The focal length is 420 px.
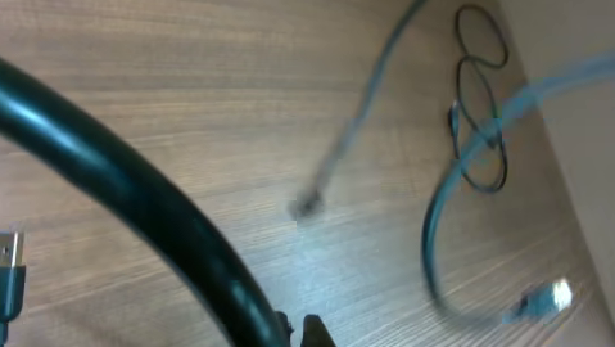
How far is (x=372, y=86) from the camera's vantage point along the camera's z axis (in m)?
0.54

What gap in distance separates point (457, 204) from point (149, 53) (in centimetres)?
44.0

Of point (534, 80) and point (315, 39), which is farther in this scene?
point (534, 80)

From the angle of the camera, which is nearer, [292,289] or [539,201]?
[292,289]

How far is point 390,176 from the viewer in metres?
0.52

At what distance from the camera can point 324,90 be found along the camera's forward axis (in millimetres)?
487

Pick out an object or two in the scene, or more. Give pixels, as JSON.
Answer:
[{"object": "black USB plug", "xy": [1, 269]}]

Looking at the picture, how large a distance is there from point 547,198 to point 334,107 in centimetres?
51.2

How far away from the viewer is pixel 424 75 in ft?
2.06

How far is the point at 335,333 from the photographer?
1.313ft

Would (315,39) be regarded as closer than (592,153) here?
Yes

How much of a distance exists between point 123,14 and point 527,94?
30.35 inches

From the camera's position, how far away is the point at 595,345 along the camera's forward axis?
0.73m

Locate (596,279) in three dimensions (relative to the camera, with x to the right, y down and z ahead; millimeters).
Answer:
(559, 205, 805)

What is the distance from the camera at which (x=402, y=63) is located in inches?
23.67

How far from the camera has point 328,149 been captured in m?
0.46

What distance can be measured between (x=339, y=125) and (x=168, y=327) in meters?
0.28

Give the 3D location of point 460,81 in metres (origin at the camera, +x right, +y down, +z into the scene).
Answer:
(0.249, -0.150, 0.689)
